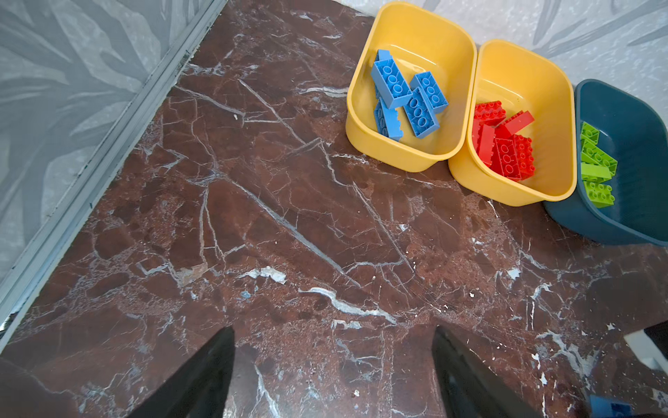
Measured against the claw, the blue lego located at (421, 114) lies right.
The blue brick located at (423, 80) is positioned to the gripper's right.
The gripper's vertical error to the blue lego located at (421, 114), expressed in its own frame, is 5 centimeters up.
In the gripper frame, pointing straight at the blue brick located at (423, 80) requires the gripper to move up.
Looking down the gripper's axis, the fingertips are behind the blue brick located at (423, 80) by 36 centimeters.
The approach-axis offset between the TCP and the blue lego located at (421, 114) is 32 centimeters.
